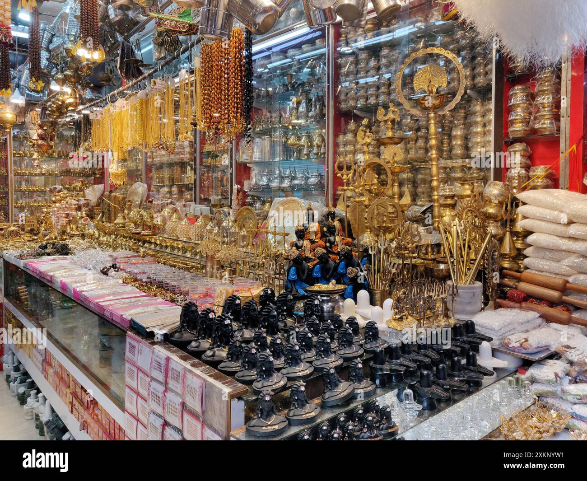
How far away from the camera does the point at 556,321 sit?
192cm

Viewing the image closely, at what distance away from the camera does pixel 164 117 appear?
4.29 m

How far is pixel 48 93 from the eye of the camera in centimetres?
620

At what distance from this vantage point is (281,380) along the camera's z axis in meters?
1.25

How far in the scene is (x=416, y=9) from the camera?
3145 millimetres

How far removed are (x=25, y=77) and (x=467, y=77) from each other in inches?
234

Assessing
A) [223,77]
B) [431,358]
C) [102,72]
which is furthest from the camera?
[102,72]

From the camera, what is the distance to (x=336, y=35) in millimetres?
3609

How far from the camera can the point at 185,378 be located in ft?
4.27

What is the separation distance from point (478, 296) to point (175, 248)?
6.94ft

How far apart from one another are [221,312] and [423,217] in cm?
160

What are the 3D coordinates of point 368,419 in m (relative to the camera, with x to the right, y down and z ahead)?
(0.19, 0.46, 1.19)

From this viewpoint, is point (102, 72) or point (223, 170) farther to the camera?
point (102, 72)

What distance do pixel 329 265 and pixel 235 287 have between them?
17.8 inches

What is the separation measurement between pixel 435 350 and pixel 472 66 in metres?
2.03

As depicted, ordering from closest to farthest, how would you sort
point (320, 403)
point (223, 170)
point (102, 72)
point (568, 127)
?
1. point (320, 403)
2. point (568, 127)
3. point (223, 170)
4. point (102, 72)

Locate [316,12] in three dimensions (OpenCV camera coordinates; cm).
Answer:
(10, -95, 192)

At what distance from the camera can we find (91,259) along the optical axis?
3.02 meters

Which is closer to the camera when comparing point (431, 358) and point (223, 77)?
point (431, 358)

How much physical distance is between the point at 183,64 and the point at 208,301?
12.7 ft

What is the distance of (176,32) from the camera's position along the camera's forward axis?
3.98m

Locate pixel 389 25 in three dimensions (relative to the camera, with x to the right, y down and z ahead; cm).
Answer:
(69, -154, 330)

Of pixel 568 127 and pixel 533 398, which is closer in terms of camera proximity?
pixel 533 398
